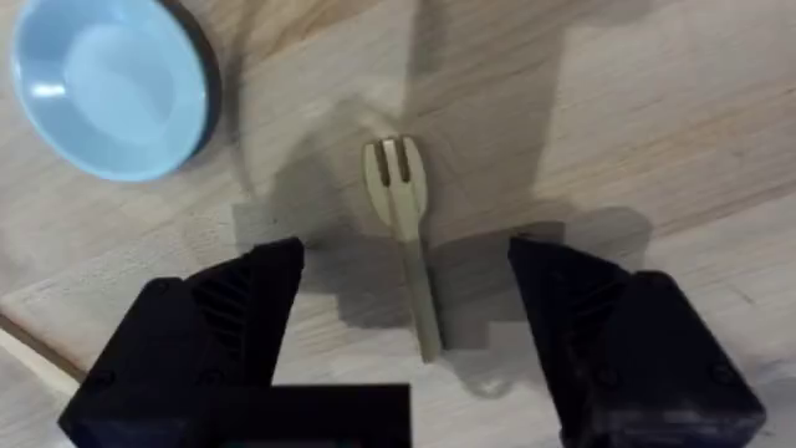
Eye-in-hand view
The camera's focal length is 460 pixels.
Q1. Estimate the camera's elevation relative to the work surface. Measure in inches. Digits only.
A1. 7.5

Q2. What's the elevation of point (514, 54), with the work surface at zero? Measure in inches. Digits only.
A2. 0.0

